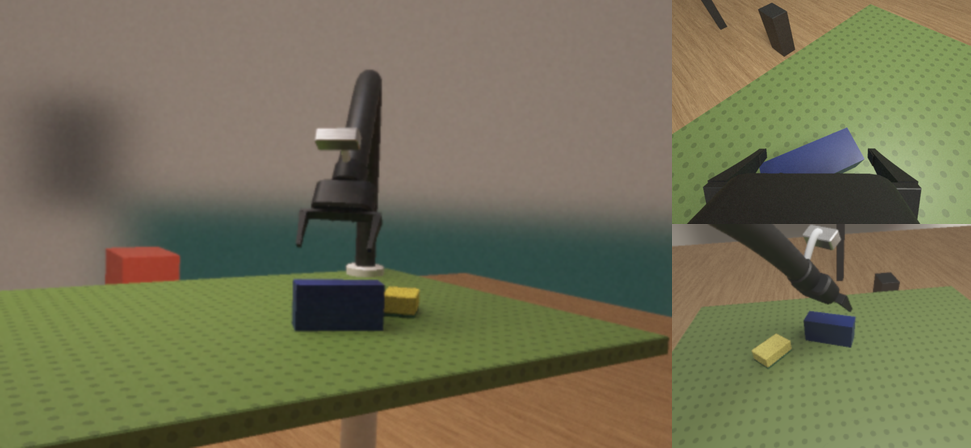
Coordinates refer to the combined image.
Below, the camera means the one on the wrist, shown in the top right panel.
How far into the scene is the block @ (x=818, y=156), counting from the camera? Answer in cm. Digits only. 20.5
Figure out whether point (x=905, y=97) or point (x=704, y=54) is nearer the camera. point (x=905, y=97)
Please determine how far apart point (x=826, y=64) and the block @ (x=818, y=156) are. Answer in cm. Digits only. 26.2
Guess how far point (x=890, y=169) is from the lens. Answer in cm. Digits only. 10.8
